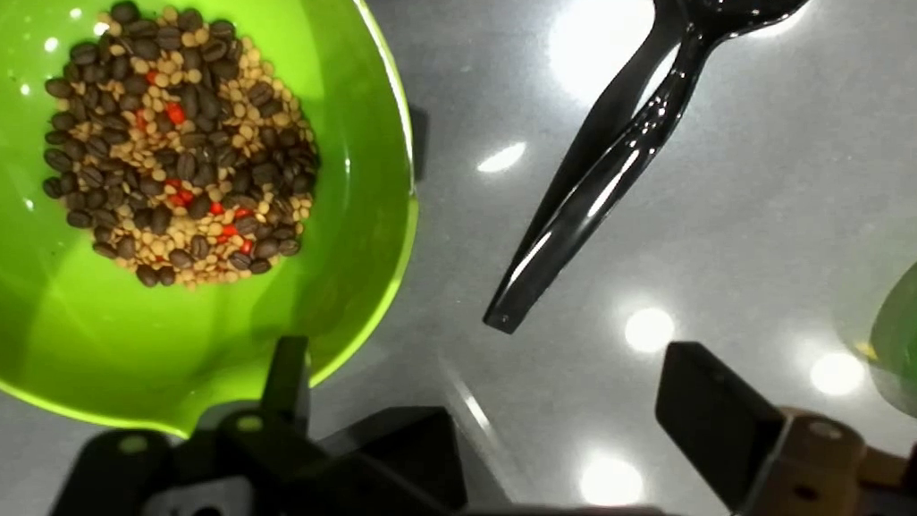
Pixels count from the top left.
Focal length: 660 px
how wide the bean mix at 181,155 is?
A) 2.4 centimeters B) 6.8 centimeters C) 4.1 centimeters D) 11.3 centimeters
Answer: D
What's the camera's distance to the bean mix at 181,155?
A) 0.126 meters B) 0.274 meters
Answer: B
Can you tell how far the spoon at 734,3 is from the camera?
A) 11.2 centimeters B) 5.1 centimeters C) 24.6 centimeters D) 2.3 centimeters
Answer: C
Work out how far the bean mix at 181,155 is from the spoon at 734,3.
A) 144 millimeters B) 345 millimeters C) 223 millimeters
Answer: C
